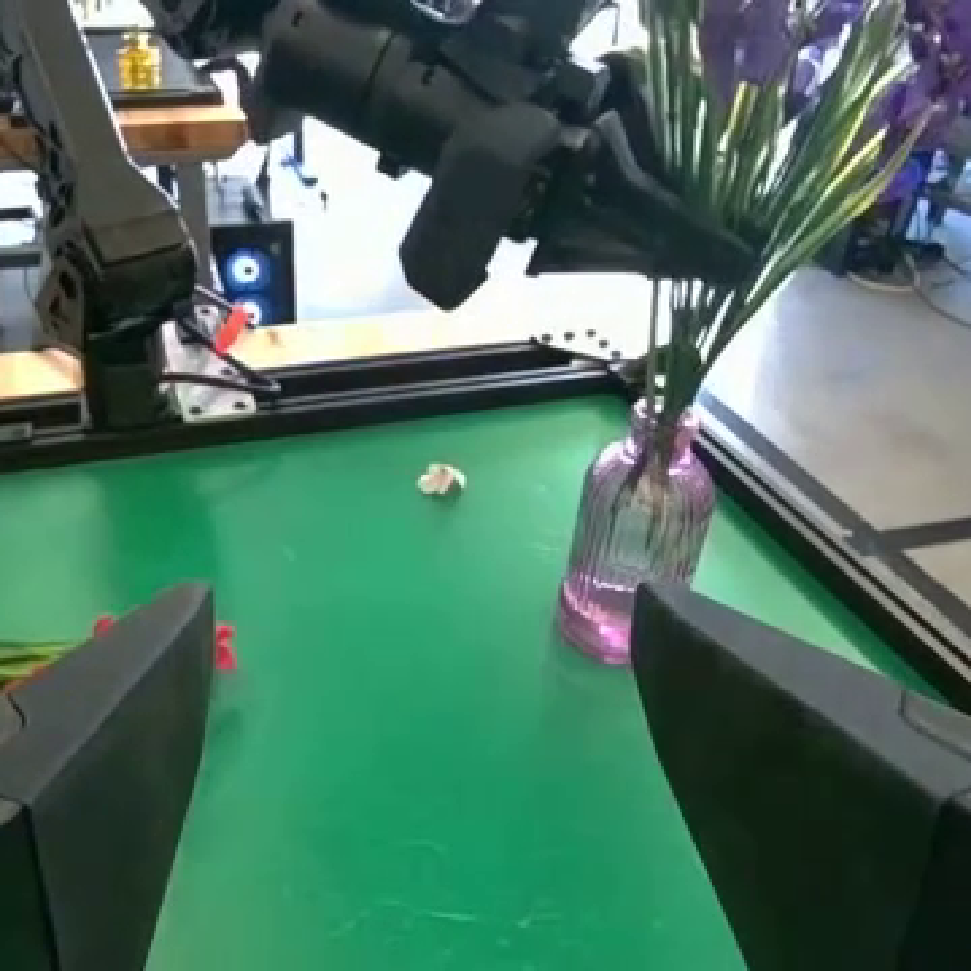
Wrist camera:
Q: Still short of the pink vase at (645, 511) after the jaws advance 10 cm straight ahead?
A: Yes.
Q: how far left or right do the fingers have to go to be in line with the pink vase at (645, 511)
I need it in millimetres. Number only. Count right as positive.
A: 120
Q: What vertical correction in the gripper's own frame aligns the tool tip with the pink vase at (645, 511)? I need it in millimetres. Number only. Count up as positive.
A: -102
